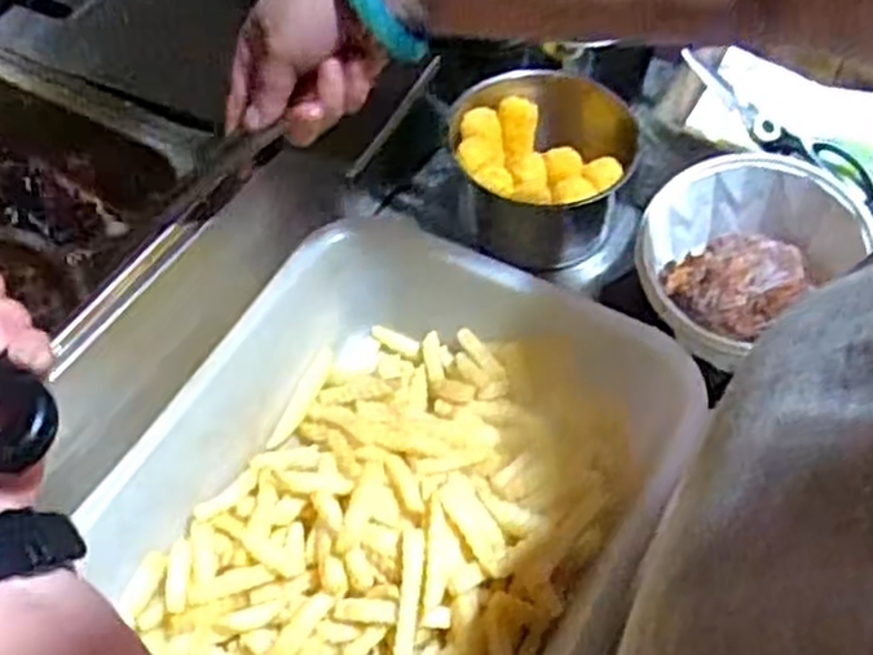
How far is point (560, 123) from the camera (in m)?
0.70
